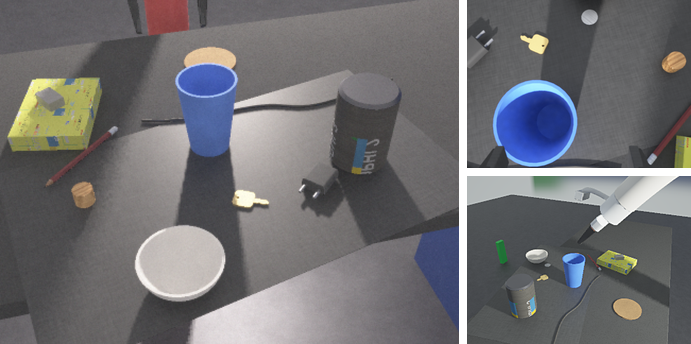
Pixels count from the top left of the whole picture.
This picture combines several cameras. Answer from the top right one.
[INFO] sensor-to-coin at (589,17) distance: 308 millimetres
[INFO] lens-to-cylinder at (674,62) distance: 270 millimetres
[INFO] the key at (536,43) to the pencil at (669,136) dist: 227 millimetres
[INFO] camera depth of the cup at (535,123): 277 millimetres
